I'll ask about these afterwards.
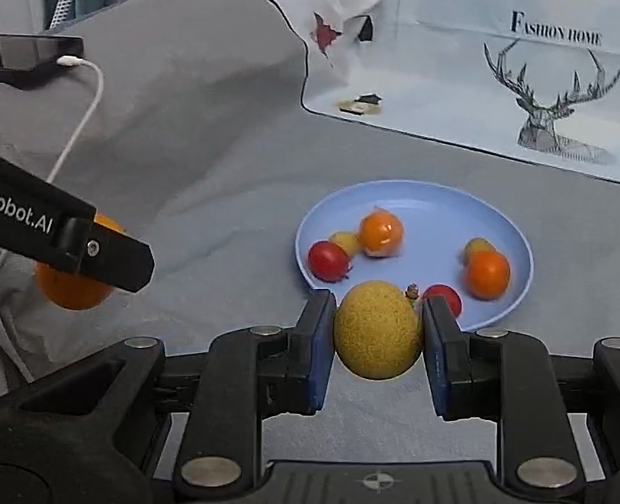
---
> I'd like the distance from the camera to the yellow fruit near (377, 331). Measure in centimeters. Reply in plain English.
The yellow fruit near (377, 331) is at a depth of 12.5 cm.
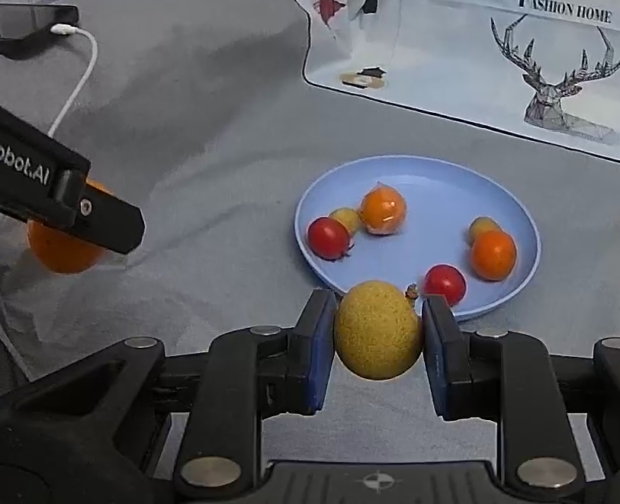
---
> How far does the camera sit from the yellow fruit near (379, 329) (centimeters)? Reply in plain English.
The yellow fruit near (379, 329) sits 12.5 cm from the camera.
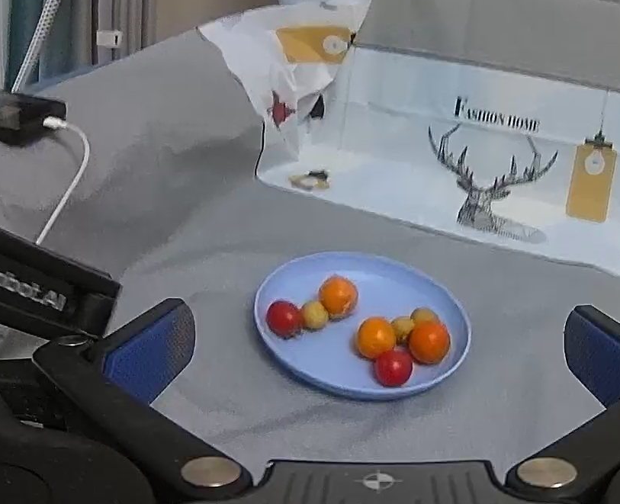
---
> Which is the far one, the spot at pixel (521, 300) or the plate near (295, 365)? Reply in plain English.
Out of the spot at pixel (521, 300) and the plate near (295, 365), the one further from the camera is the spot at pixel (521, 300).
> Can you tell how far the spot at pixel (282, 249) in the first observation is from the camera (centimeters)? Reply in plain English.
The distance from the camera to the spot at pixel (282, 249) in the first observation is 49.3 cm.
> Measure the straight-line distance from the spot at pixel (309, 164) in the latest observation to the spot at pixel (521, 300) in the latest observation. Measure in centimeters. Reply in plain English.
distance from the spot at pixel (309, 164) in the latest observation to the spot at pixel (521, 300) in the latest observation is roughly 38.8 cm
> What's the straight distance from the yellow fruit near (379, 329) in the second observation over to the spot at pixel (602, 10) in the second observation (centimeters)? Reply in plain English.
A straight line from the yellow fruit near (379, 329) in the second observation to the spot at pixel (602, 10) in the second observation would be 68.1 cm long.
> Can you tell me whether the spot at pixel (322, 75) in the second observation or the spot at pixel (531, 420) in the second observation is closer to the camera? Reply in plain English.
Checking the spot at pixel (322, 75) in the second observation against the spot at pixel (531, 420) in the second observation, the one with less depth is the spot at pixel (531, 420) in the second observation.
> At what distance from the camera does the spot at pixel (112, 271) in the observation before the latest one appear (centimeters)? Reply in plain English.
The depth at the spot at pixel (112, 271) in the observation before the latest one is 42.3 cm.
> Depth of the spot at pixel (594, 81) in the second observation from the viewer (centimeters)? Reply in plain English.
The spot at pixel (594, 81) in the second observation appears at a camera distance of 64.7 cm.
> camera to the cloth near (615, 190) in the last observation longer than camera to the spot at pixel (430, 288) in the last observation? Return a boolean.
True
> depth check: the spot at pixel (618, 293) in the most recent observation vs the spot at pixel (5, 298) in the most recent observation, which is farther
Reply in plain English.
Out of the spot at pixel (618, 293) in the most recent observation and the spot at pixel (5, 298) in the most recent observation, the one further from the camera is the spot at pixel (618, 293) in the most recent observation.
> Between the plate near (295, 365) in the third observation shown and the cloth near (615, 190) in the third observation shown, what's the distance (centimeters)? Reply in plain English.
The distance separating the plate near (295, 365) in the third observation shown and the cloth near (615, 190) in the third observation shown is roughly 54.4 cm.
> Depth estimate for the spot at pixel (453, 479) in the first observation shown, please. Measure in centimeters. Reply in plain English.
By my estimate, the spot at pixel (453, 479) in the first observation shown is 6.0 cm from the camera.
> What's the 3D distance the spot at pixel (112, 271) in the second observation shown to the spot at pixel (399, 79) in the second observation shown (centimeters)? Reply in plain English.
In the real scene, the spot at pixel (112, 271) in the second observation shown and the spot at pixel (399, 79) in the second observation shown are separated by 44.9 cm, point to point.
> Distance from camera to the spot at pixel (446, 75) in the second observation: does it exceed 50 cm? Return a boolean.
True
